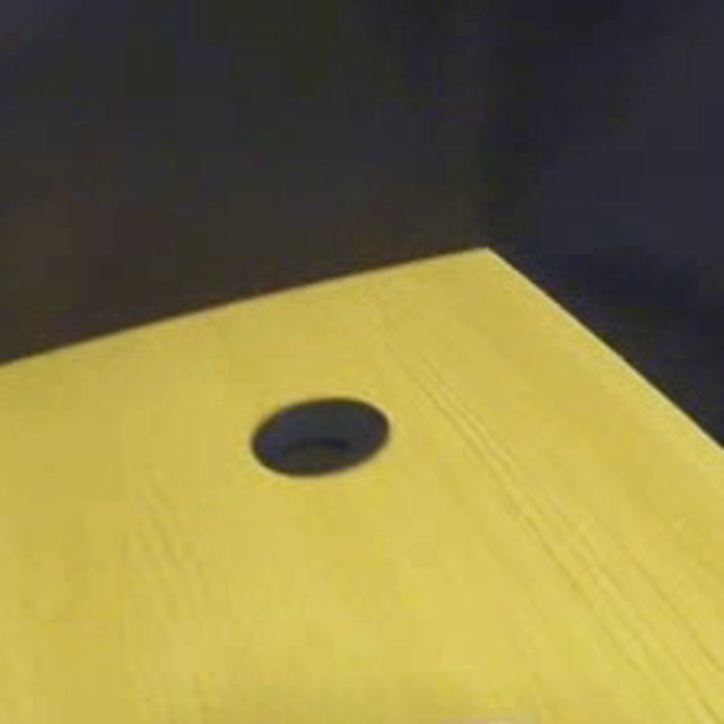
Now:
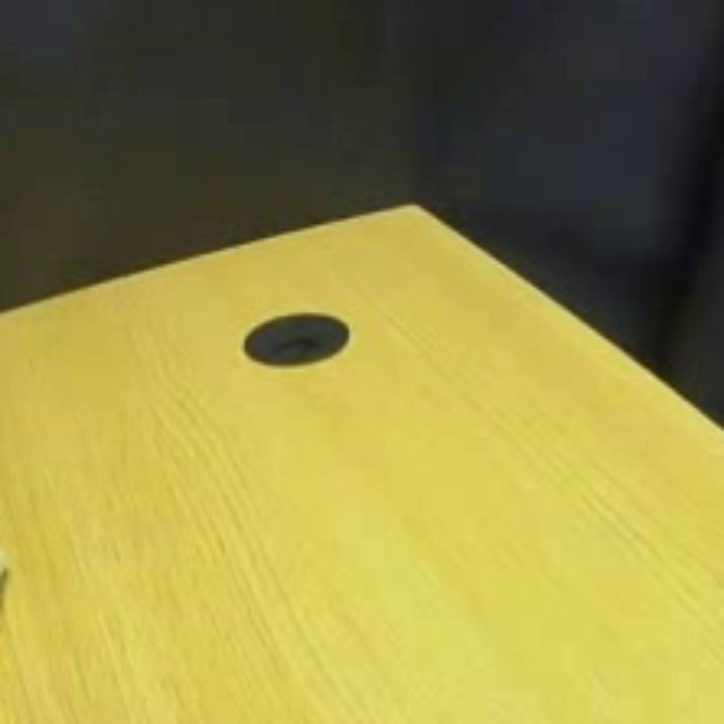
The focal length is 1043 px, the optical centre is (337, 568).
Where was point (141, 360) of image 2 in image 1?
[123, 458]
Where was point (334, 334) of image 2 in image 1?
[367, 429]
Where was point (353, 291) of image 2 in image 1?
[400, 366]
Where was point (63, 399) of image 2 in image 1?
[11, 503]
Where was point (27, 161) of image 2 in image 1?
out of view
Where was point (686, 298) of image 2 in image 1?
out of view
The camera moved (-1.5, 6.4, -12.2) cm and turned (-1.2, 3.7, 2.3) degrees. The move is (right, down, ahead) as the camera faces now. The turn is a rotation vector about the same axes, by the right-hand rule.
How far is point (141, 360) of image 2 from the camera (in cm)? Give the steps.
In image 1: (123, 458)
Lens distortion: too large to triangulate
Depth by eye ≈ 51.8 cm
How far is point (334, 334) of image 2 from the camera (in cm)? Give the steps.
In image 1: (367, 429)
Lens distortion: too large to triangulate
Depth by eye ≈ 51.7 cm
